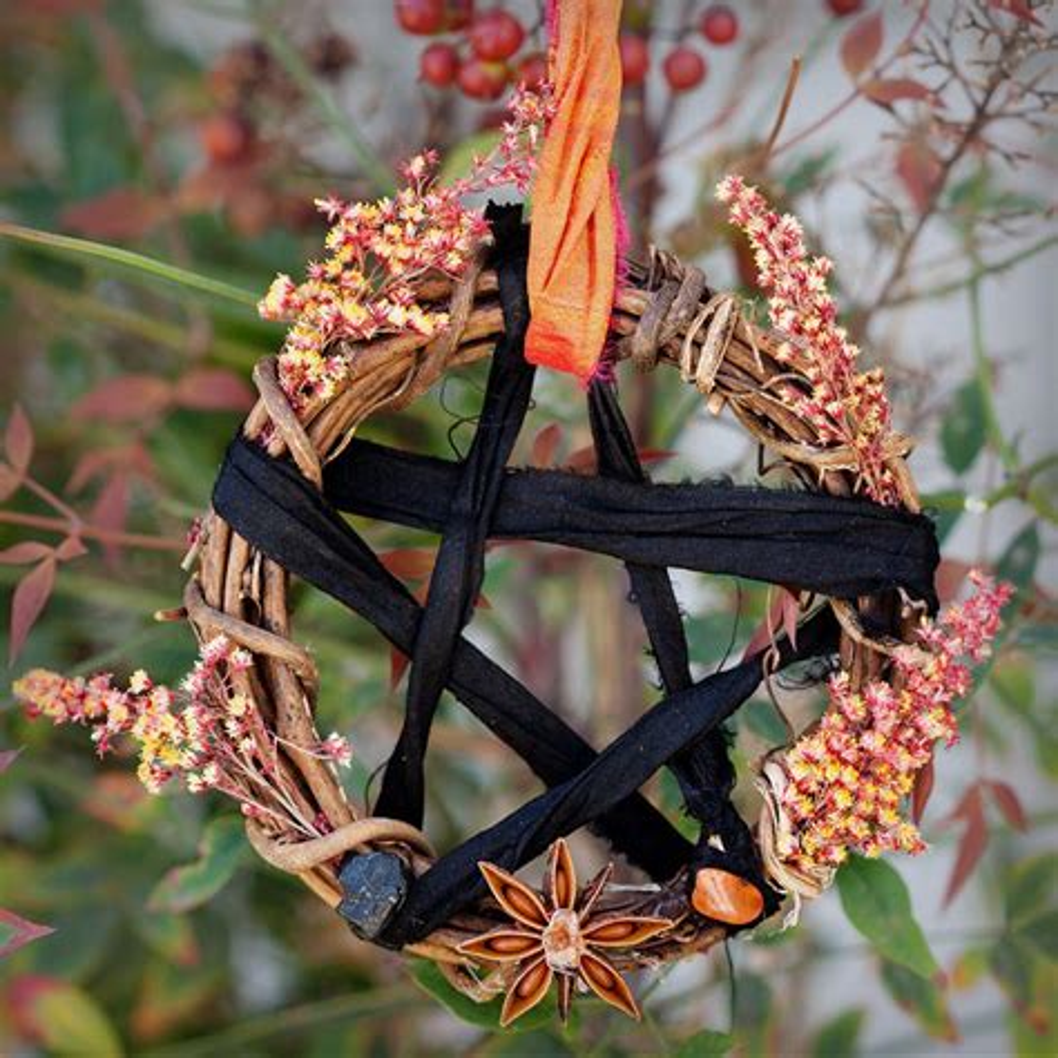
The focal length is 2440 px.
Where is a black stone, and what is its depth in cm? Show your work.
Pixel: (371, 891)
Endpoints: (358, 936), (385, 853)
Apparent size = √((385 - 358)² + (936 - 853)²) = 87 px
Real size ≈ 1.4 cm
Distance = focal length · real size / apparent size = 2440 · 1.4 / 87 = 39.3 cm
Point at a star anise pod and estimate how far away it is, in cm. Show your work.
Pixel: (559, 938)
Endpoints: (478, 867), (630, 989)
Apparent size = √((630 - 478)² + (989 - 867)²) = 195 px
Real size ≈ 3.1 cm
Distance = focal length · real size / apparent size = 2440 · 3.1 / 195 = 38.8 cm
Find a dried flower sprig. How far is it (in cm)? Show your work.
Pixel: (188, 731)
Endpoints: (23, 677), (344, 762)
Apparent size = √((344 - 23)² + (762 - 677)²) = 332 px
Real size ≈ 5.3 cm
Distance = focal length · real size / apparent size = 2440 · 5.3 / 332 = 39.0 cm
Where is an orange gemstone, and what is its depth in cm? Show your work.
Pixel: (726, 898)
Endpoints: (695, 885), (760, 911)
Apparent size = √((760 - 695)² + (911 - 885)²) = 70 px
Real size ≈ 1.1 cm
Distance = focal length · real size / apparent size = 2440 · 1.1 / 70 = 38.3 cm
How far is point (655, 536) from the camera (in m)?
0.39
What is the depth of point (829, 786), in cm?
38.4
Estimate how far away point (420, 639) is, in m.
0.39
